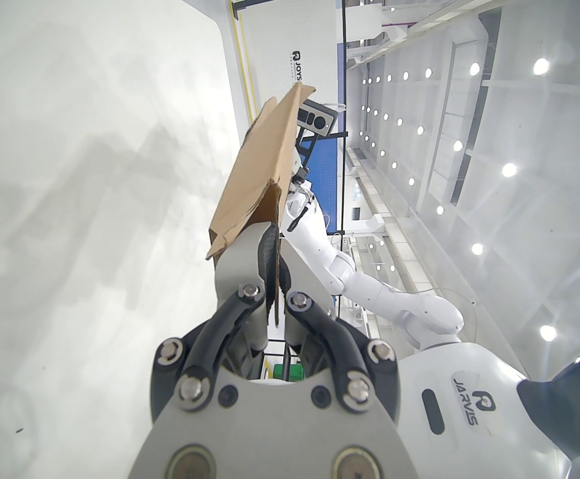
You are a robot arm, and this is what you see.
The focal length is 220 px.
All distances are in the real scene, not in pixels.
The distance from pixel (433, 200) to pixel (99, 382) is 230.7 inches.
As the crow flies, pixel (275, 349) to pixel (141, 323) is 116.9 inches.
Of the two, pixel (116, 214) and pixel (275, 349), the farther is pixel (275, 349).
